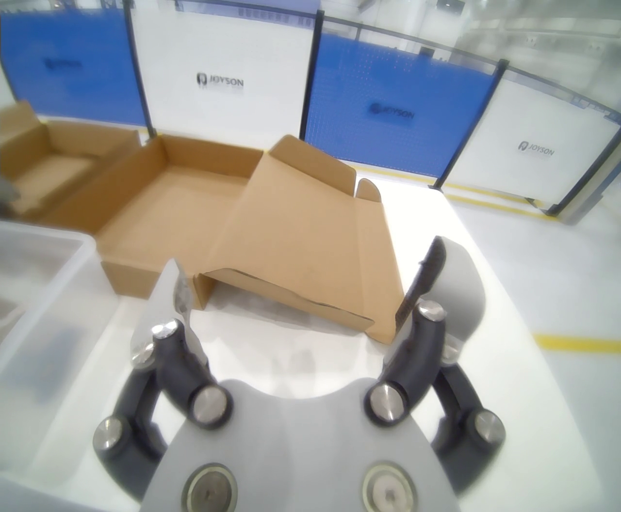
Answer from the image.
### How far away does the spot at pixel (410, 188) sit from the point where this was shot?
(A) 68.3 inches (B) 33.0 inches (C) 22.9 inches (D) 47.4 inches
C

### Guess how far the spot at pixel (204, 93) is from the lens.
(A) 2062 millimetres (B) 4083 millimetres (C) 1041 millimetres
A

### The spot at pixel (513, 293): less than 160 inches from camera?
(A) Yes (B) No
A

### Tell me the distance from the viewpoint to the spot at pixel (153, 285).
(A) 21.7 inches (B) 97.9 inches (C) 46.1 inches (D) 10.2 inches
D

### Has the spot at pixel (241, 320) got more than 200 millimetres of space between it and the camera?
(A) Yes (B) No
A

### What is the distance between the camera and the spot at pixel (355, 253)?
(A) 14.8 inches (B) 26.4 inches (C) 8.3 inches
A

